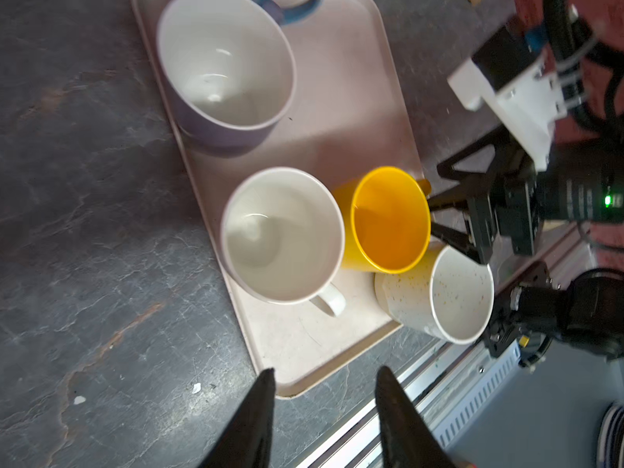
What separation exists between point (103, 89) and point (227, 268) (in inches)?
7.52

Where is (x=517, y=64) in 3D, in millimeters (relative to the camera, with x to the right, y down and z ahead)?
(133, -102, 161)

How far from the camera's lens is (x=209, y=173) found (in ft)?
0.814

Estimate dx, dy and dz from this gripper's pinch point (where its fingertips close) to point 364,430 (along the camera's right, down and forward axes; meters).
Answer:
(0.056, 0.162, 0.205)

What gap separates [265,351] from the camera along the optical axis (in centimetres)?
25.9

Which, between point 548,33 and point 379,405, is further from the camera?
point 548,33

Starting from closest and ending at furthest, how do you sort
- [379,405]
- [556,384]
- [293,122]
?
[379,405], [293,122], [556,384]

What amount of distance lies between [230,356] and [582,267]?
0.700 m

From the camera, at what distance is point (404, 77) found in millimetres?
355

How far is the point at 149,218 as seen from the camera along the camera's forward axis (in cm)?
23.1

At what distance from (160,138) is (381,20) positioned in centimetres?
29.5

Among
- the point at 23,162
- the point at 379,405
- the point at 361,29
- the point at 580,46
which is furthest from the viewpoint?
the point at 361,29

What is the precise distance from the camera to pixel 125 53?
0.230 meters

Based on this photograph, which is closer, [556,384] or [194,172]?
[194,172]

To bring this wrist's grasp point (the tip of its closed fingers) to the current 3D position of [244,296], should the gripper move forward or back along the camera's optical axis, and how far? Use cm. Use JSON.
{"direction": "forward", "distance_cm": 15.9}

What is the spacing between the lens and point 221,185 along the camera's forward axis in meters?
0.252

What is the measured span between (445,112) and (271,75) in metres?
0.295

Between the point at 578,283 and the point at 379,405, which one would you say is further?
the point at 578,283

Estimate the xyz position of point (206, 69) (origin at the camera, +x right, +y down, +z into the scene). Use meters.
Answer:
(-0.092, -0.136, 0.236)

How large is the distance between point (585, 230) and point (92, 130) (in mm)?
839

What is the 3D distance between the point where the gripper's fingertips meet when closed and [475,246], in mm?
176

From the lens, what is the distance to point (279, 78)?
0.207 meters

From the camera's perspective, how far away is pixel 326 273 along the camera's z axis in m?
0.183

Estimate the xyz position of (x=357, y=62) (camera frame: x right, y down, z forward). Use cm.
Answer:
(5.7, -19.8, 32.1)

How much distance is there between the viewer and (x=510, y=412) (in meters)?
0.401

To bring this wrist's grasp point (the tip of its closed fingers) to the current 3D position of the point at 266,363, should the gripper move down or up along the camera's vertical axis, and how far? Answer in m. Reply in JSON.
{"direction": "down", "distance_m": 0.068}

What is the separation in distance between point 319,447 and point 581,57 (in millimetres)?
380
